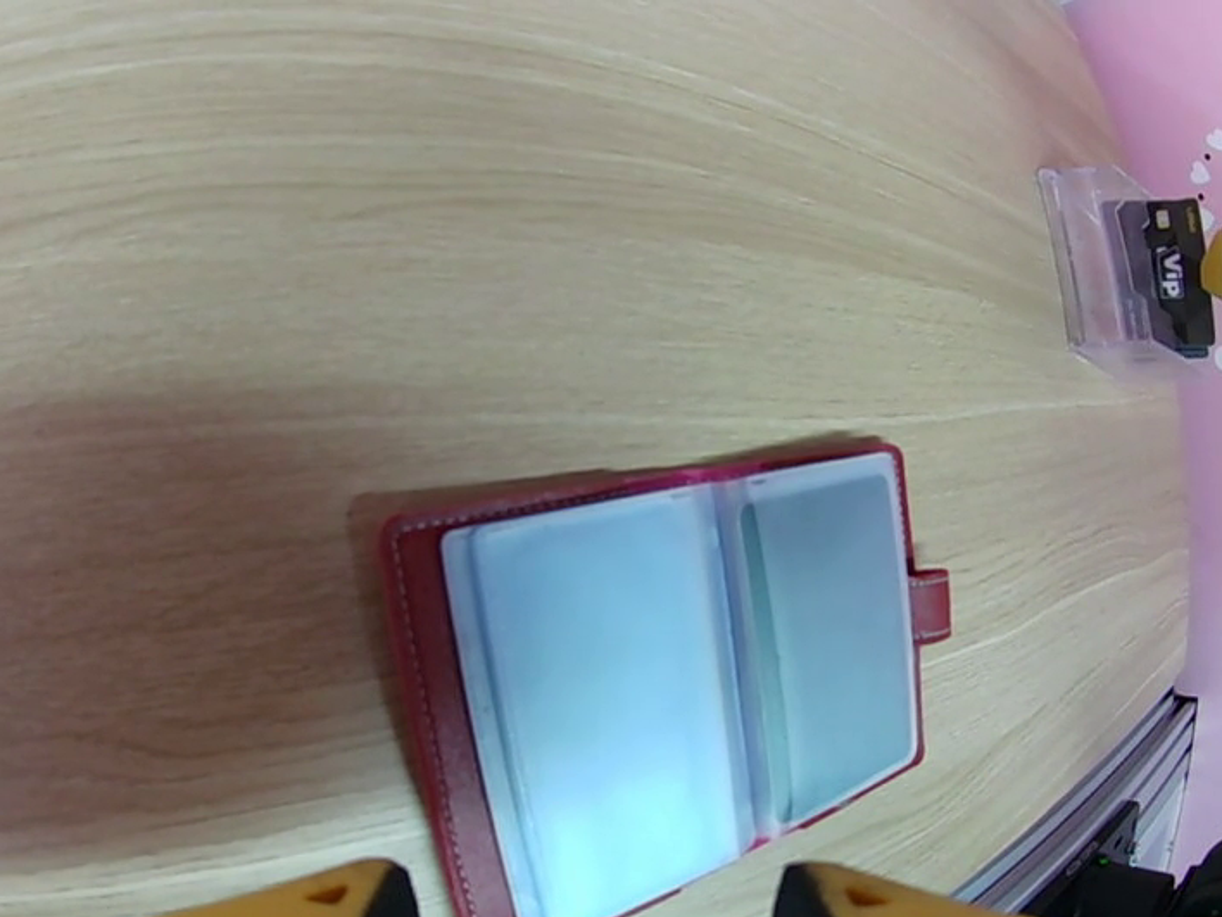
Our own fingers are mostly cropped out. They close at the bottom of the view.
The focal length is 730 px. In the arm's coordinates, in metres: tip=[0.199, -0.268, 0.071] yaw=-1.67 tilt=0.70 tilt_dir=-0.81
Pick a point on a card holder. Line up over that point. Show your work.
Card holder: at (663, 676)
Going straight down, the gripper lands at: (455, 787)
Offset right in the picture ≈ 0.048 m
Offset up in the picture ≈ 0.020 m
Picture right, in the arm's axes = (cos(yaw), sin(yaw)) = (cos(-1.67), sin(-1.67)) = (-0.099, -0.995)
Picture up, in the arm's axes = (-sin(yaw), cos(yaw)) = (0.995, -0.099)
Move = offset right × picture right + offset up × picture up = 0.048 × (-0.099, -0.995) + 0.020 × (0.995, -0.099) = (0.015, -0.050) m
Target = tip + move = (0.199, -0.268) + (0.015, -0.050) = (0.214, -0.318) m
Distance to move = √(0.015² + (-0.050)²) = 0.052 m
Already lined up (within 0.02 m)? 0.052 ≥ 0.02, so no
